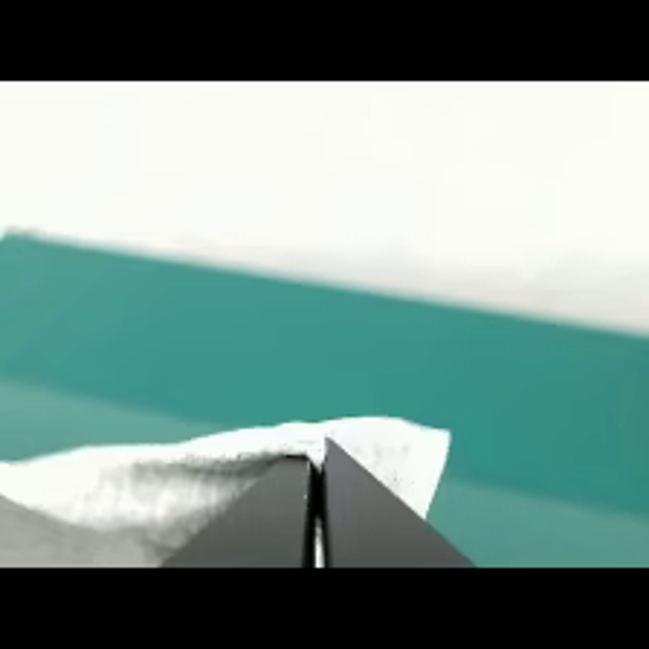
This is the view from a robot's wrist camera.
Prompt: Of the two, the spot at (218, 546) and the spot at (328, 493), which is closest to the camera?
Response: spot at (218, 546)

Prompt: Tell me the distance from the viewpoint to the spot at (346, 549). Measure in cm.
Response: 11.0

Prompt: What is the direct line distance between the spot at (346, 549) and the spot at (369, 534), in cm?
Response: 0.5

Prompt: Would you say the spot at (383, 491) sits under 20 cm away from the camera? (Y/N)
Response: Y

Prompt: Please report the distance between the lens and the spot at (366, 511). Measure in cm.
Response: 12.2

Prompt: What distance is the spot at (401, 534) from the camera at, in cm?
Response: 11.2

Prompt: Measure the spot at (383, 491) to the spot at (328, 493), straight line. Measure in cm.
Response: 1.1

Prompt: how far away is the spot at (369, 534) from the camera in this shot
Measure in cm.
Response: 11.3

